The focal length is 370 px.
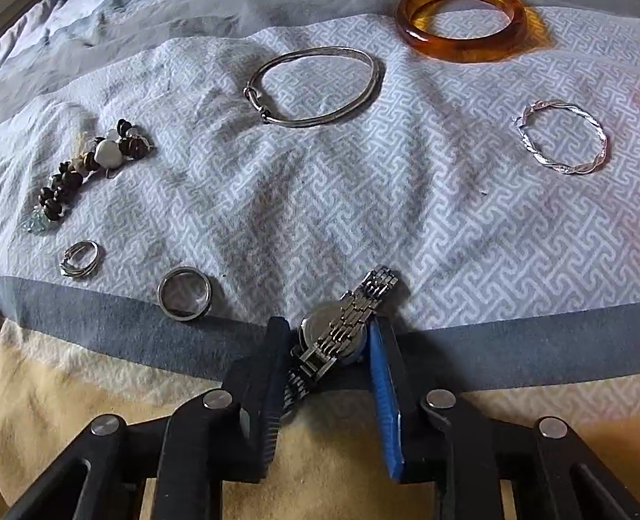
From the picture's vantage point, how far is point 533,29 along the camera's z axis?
0.496 ft

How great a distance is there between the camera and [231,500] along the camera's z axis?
0.295 ft

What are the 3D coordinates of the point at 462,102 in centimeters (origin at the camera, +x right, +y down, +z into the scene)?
(6.0, -6.6, 13.9)

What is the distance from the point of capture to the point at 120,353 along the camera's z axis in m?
0.12

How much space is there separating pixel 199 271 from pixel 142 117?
4.56 inches

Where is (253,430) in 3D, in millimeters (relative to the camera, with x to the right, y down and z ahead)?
(-14, 36, 72)

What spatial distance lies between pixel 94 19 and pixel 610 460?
0.61 metres

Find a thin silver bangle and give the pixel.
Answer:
[313, 84]

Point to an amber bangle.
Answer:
(462, 19)

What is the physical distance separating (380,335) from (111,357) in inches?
3.75

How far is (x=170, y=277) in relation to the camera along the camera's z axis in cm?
12.9

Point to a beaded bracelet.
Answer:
(90, 169)

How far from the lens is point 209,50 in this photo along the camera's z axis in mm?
197

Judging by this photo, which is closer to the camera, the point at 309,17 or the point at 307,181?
the point at 307,181

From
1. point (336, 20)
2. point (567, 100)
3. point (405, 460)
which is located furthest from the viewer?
point (336, 20)

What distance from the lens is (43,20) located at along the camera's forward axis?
58.6 cm

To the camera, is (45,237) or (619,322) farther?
(45,237)

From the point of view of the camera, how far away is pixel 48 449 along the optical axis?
10.1 centimetres

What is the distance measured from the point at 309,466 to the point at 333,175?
9.9cm

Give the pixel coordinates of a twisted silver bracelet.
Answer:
(562, 137)

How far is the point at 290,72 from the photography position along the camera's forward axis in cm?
17.7

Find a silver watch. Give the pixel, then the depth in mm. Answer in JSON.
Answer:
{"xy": [344, 336], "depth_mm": 106}
